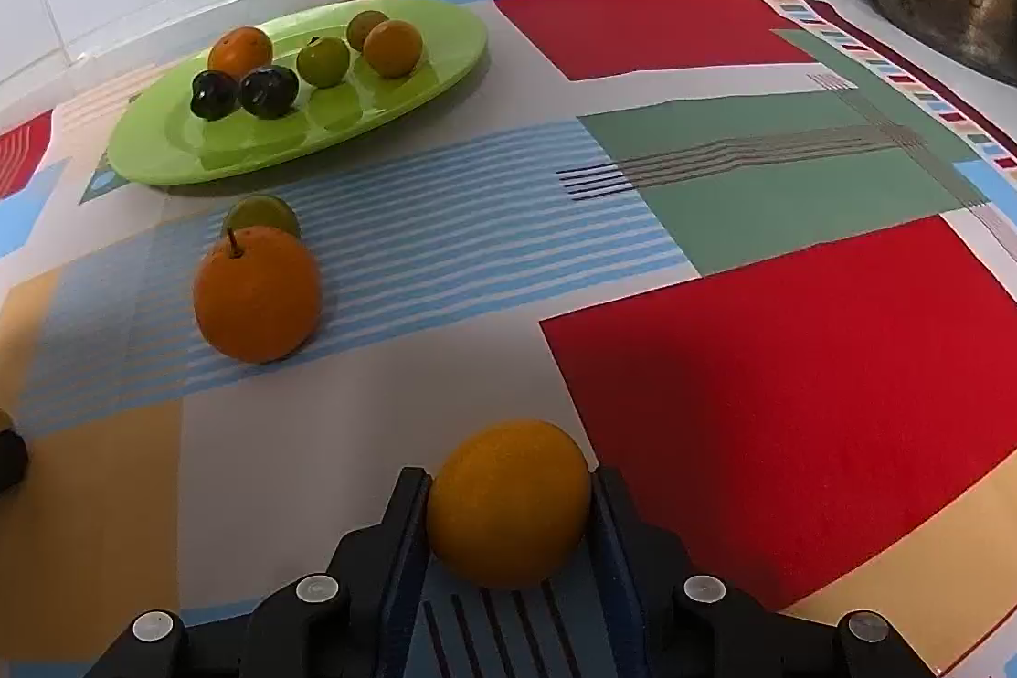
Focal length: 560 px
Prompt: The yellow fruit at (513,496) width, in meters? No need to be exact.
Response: 0.03 m

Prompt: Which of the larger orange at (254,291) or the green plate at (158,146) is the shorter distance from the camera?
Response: The larger orange

